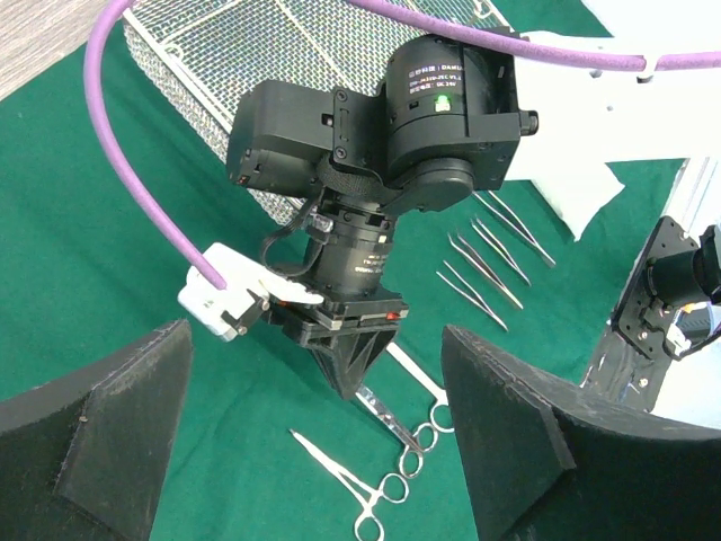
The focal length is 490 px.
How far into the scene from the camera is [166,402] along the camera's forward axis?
0.122 m

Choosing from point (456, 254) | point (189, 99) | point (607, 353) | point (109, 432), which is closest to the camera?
point (109, 432)

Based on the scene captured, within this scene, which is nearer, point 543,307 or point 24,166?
point 24,166

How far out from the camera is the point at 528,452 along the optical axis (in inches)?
3.50

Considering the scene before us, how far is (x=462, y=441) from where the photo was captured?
0.424ft

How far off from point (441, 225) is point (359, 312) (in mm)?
232

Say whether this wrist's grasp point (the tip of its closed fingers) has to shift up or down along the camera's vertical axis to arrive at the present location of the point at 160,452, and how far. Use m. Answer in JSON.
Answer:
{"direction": "down", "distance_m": 0.027}

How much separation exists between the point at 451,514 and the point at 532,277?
26.6 centimetres

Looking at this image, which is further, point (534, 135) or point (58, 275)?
point (58, 275)

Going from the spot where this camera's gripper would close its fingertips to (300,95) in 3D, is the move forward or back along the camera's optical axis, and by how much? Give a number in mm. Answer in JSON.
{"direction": "forward", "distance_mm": 122}

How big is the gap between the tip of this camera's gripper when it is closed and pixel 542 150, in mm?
169

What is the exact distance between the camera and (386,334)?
1.249 ft

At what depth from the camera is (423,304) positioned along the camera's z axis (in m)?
0.496

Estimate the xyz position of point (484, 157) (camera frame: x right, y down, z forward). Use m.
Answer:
(0.062, -0.057, 0.251)

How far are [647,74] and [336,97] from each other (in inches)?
6.11

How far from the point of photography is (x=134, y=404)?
10.2cm

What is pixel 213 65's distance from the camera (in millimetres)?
460

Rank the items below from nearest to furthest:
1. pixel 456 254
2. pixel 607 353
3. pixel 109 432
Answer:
pixel 109 432 < pixel 456 254 < pixel 607 353

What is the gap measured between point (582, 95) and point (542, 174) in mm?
45

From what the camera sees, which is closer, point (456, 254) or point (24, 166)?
point (24, 166)

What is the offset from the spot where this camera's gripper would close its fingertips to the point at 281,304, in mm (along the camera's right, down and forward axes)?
(-39, 4, 175)

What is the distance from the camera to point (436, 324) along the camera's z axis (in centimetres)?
49.8

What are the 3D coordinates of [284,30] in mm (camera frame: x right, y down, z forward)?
(-80, -250, 502)

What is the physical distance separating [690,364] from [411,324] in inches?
15.85

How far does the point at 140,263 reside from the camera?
392 mm

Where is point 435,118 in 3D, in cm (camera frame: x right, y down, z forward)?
(3.7, -7.5, 24.5)

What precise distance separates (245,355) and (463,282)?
243mm
